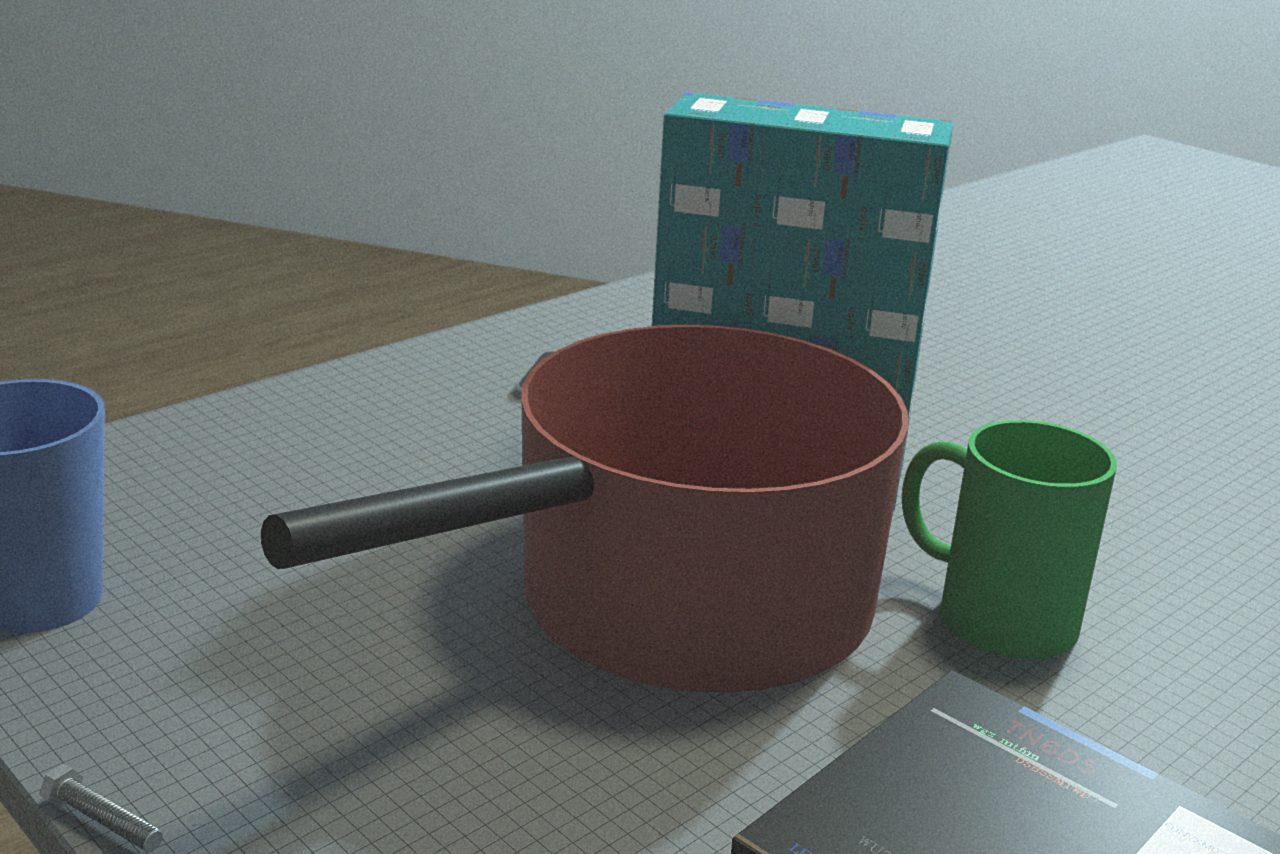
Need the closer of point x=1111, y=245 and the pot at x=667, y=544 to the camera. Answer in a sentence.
It's the pot at x=667, y=544.
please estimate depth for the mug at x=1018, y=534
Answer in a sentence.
I'd say 72.1 centimetres.
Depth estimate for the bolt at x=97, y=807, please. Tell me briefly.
Approximately 60.1 centimetres.
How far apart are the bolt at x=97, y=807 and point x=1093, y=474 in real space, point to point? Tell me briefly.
Roughly 50.7 centimetres.
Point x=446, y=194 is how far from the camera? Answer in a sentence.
The depth is 342.9 centimetres.
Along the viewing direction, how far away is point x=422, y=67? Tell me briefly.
331.4 centimetres or so.
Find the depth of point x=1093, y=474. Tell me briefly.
75.6 centimetres, roughly.
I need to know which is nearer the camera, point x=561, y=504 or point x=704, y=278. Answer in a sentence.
That's point x=561, y=504.
